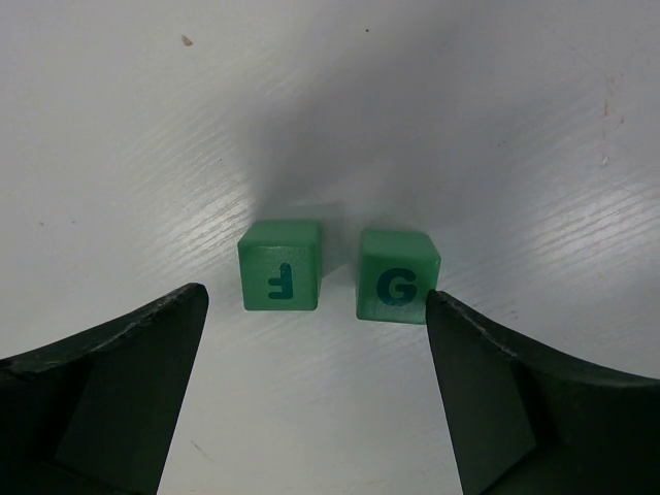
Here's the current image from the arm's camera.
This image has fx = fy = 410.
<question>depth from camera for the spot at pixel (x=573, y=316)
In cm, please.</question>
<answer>18.8 centimetres, roughly.</answer>
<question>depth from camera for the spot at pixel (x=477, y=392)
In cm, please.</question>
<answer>9.7 centimetres, roughly.</answer>
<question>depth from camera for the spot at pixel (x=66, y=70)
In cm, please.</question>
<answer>16.3 centimetres, roughly.</answer>
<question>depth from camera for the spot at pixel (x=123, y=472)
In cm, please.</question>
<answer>9.4 centimetres, roughly.</answer>
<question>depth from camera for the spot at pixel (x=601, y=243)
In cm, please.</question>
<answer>17.6 centimetres, roughly.</answer>
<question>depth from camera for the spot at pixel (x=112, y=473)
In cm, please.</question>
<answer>8.9 centimetres, roughly.</answer>
